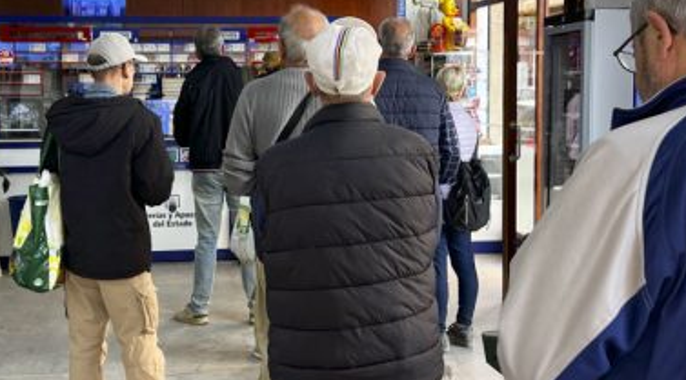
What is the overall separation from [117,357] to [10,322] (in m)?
1.15

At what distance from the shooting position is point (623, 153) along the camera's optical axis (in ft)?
4.79

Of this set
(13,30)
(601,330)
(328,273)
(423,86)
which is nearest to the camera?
(601,330)

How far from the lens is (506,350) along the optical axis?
1.54m

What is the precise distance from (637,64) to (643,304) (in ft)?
1.21

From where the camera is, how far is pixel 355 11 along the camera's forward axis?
9.79 m

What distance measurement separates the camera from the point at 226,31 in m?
9.11

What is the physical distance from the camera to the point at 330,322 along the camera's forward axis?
8.20 feet

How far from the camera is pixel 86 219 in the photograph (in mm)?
3947

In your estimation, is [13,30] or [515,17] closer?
[515,17]

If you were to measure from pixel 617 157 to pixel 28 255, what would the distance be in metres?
2.96

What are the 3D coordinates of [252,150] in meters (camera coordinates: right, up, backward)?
(-0.34, 0.15, -4.01)

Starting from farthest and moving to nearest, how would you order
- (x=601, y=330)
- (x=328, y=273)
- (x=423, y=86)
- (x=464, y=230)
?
(x=464, y=230), (x=423, y=86), (x=328, y=273), (x=601, y=330)

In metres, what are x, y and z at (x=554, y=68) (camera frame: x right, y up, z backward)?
(1.26, 0.72, -6.54)

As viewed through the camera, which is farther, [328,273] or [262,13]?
[262,13]

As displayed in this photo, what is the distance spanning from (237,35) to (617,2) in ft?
11.7

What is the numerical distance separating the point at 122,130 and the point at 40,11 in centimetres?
583

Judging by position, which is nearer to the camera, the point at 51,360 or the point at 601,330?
the point at 601,330

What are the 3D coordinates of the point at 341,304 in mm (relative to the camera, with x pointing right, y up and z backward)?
(-4, -266, -2488)

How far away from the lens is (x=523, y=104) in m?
8.58

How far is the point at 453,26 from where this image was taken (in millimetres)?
8064

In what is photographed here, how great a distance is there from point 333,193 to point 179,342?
377 cm

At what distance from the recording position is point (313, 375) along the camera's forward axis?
8.24ft
